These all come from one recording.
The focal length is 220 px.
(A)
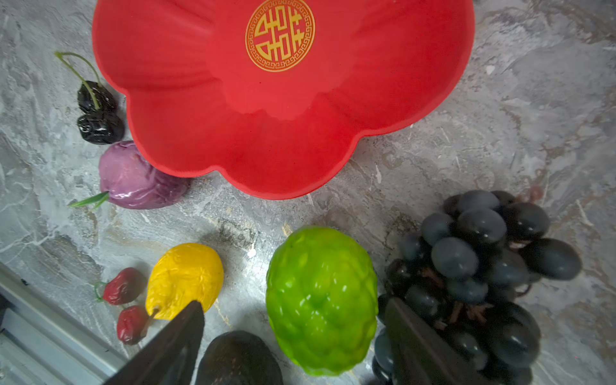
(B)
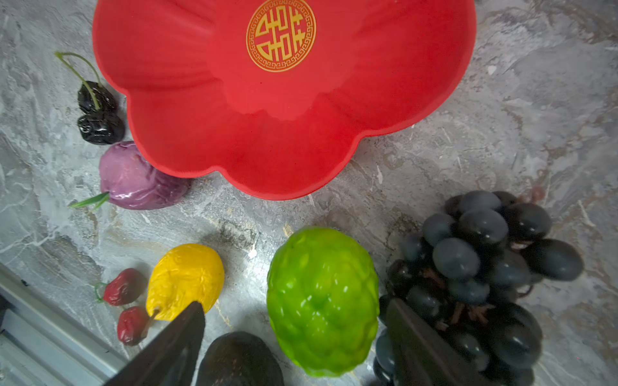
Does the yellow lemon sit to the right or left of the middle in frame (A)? left
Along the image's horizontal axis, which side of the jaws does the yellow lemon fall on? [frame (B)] left
